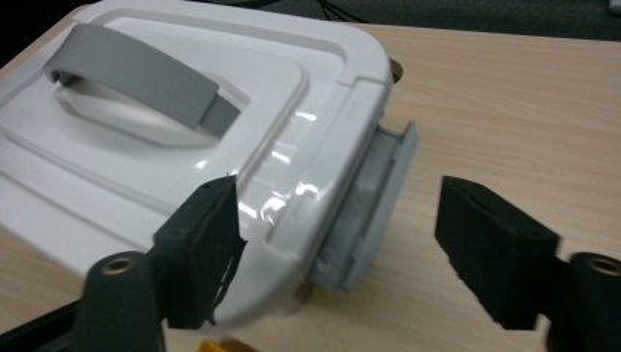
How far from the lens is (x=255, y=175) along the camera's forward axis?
5.15 inches

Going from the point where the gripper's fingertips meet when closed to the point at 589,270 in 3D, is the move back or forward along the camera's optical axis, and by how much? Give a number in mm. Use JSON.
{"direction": "back", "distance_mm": 51}

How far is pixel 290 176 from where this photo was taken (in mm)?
123

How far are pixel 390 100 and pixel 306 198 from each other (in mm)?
225

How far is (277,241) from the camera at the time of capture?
121 millimetres

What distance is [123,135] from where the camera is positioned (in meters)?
0.161

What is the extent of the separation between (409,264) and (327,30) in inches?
6.63

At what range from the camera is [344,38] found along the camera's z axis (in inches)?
6.89

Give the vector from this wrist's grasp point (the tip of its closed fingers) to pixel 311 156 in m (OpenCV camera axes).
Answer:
(-0.008, -0.017, 0.017)

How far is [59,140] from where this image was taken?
16.8cm

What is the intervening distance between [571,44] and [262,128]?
1.170ft

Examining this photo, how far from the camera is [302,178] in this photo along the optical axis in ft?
0.413

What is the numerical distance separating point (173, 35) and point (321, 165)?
14.8 cm

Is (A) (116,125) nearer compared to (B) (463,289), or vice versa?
(A) (116,125)

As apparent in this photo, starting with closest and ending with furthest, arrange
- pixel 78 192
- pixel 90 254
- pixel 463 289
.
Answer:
pixel 90 254
pixel 78 192
pixel 463 289

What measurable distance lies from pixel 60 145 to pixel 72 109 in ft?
0.076

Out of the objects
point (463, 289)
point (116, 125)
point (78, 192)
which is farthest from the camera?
point (463, 289)

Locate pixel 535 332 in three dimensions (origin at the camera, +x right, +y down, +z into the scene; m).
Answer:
(0.143, 0.098, 0.199)

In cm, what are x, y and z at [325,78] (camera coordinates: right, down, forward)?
(0.9, -5.2, 16.7)

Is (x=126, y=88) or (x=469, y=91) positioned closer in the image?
(x=126, y=88)

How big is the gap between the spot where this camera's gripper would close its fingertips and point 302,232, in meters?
0.019

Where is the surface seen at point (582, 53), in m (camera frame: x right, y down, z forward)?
(0.272, -0.123, 0.314)

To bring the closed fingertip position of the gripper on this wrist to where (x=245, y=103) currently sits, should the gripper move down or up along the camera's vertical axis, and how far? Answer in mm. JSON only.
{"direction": "up", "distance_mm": 46}

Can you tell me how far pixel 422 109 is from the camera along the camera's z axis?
1.004 ft

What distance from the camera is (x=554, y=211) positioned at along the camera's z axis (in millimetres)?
236

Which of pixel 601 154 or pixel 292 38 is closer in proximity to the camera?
pixel 292 38

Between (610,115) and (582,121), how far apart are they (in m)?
0.023
